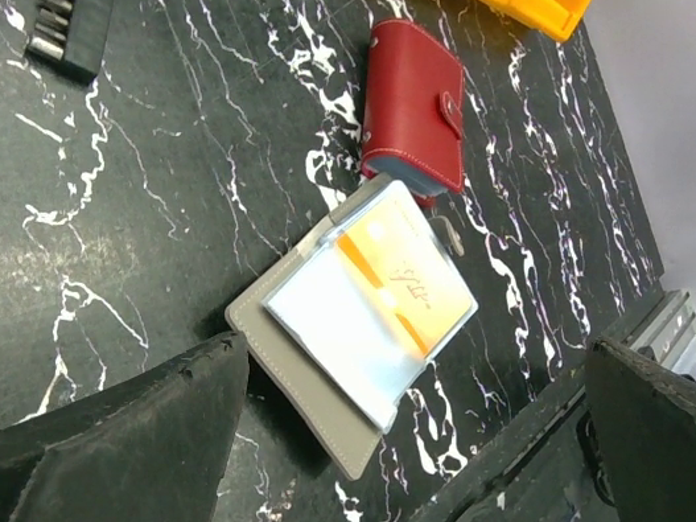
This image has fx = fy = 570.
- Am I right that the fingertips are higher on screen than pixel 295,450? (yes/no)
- Yes.
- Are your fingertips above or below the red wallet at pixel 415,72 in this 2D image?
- Below.
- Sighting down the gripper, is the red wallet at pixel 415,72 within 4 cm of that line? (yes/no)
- No.
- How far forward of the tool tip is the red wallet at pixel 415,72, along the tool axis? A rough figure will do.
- Approx. 25 cm.
